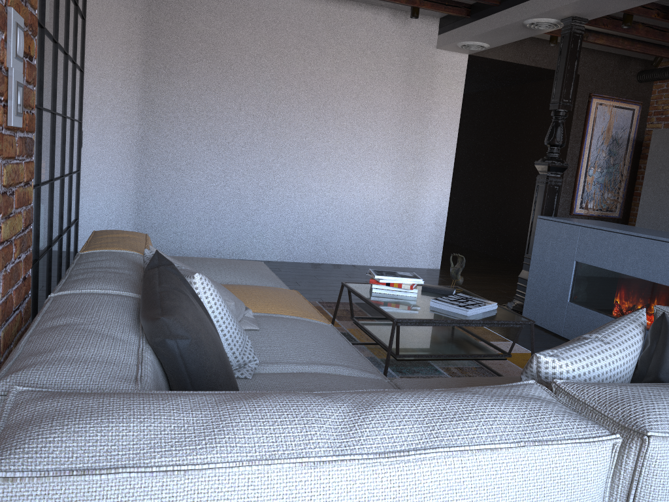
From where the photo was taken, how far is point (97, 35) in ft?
17.3

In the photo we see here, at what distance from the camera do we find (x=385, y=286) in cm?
313

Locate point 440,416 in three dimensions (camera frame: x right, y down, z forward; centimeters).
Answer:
(18, 28, 100)

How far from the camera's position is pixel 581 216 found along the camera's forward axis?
7.23 metres

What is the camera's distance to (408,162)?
6403 millimetres

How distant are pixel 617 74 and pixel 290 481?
7.53 m

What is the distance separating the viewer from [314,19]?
5826 millimetres

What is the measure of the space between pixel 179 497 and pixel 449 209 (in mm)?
9184

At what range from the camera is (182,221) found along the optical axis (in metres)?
5.78

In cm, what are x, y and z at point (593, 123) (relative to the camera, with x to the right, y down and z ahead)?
(312, -158, 697)

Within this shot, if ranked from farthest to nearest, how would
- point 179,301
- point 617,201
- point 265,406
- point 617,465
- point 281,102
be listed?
point 617,201 → point 281,102 → point 179,301 → point 617,465 → point 265,406

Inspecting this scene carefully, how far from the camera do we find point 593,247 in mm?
3936

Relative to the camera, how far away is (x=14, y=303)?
59.1 inches

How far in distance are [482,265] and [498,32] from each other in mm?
3055

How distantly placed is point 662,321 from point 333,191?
4.89m

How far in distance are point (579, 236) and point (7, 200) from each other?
12.1 ft

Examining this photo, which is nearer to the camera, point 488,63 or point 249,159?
point 249,159

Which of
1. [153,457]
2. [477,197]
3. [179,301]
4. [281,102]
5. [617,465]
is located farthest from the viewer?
[477,197]

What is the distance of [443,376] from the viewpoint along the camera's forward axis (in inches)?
122

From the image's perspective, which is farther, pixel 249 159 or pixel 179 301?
pixel 249 159

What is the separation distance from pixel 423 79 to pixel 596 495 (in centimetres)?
578

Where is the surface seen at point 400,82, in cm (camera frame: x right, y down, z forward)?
(71, -184, 621)

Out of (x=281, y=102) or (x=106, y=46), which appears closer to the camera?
(x=106, y=46)
